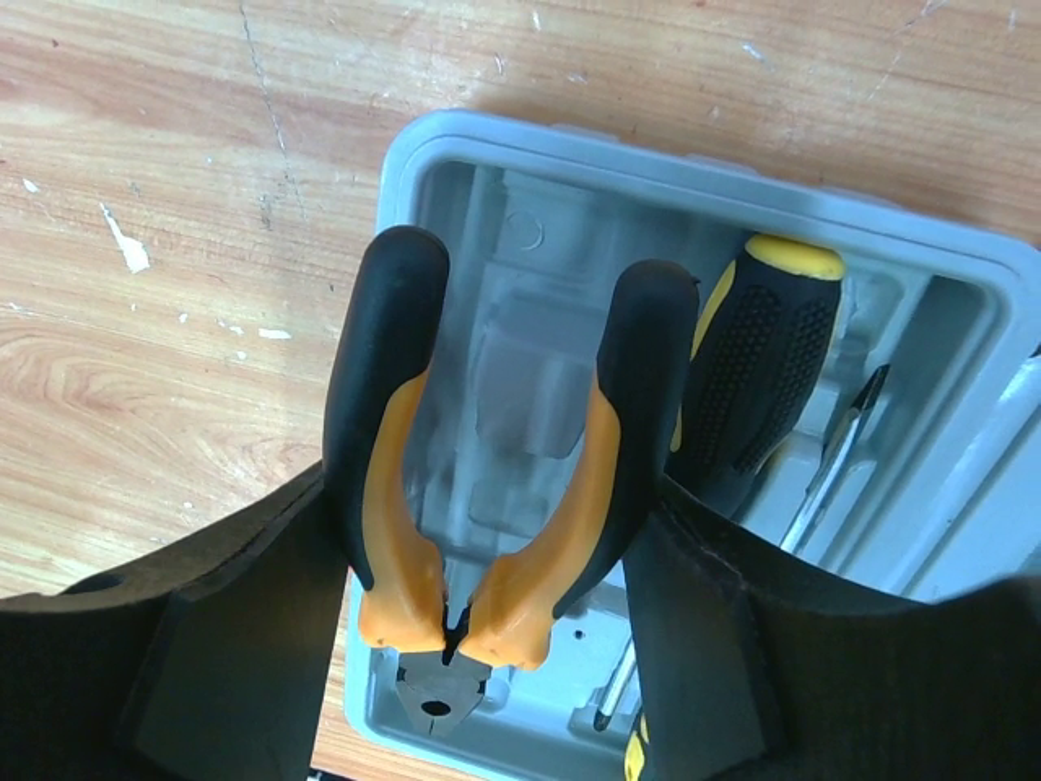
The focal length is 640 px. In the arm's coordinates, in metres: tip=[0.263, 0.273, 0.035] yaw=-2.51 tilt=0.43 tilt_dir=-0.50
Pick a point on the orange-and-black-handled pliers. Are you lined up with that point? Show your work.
Orange-and-black-handled pliers: at (532, 584)
Spot straight below the gripper: (500, 438)
Gap right in the picture: about 0.016 m
Gap up in the picture: about -0.005 m
Picture right, in the arm's axes = (cos(yaw), sin(yaw)) = (cos(-2.51), sin(-2.51)) = (-0.807, -0.590)
Picture up, in the arm's axes = (-sin(yaw), cos(yaw)) = (0.590, -0.807)
Move = gap right * picture right + gap up * picture up = 0.016 * (-0.807, -0.590) + (-0.005) * (0.590, -0.807) = (-0.016, -0.005) m
Goal = tip + move = (0.263, 0.273) + (-0.016, -0.005) = (0.247, 0.268) m
Distance to move = sqrt((-0.016)^2 + (-0.005)^2) = 0.017 m
Lined up (within 0.02 m)? 0.017 < 0.02, so yes
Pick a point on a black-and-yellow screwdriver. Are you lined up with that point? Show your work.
Black-and-yellow screwdriver: at (768, 318)
Spot straight below the gripper: (500, 438)
Gap right in the picture: about 0.054 m
Gap up in the picture: about 0.046 m
Picture right, in the arm's axes = (cos(yaw), sin(yaw)) = (cos(-2.51), sin(-2.51)) = (-0.807, -0.590)
Picture up, in the arm's axes = (-sin(yaw), cos(yaw)) = (0.590, -0.807)
Move = gap right * picture right + gap up * picture up = 0.054 * (-0.807, -0.590) + 0.046 * (0.590, -0.807) = (-0.016, -0.069) m
Goal = tip + move = (0.263, 0.273) + (-0.016, -0.069) = (0.247, 0.204) m
Distance to move = sqrt((-0.016)^2 + (-0.069)^2) = 0.071 m
Lined up (within 0.02 m)? 0.071 >= 0.02, so no
